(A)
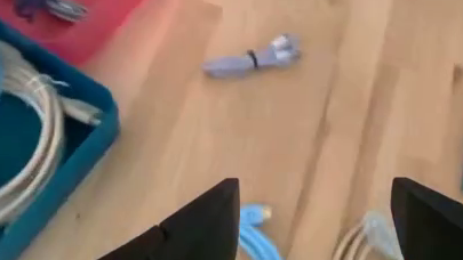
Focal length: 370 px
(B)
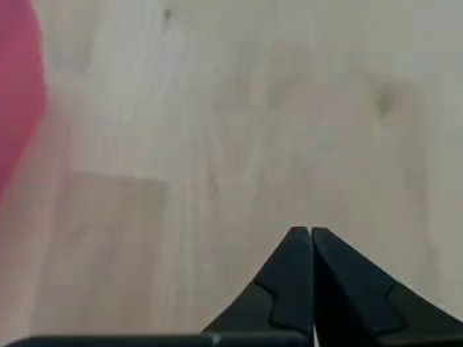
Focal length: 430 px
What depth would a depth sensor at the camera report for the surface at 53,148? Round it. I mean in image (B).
about 21 cm
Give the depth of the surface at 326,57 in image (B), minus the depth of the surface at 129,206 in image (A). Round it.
-11 cm
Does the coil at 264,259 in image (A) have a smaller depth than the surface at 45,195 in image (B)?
no
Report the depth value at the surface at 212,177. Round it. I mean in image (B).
about 22 cm
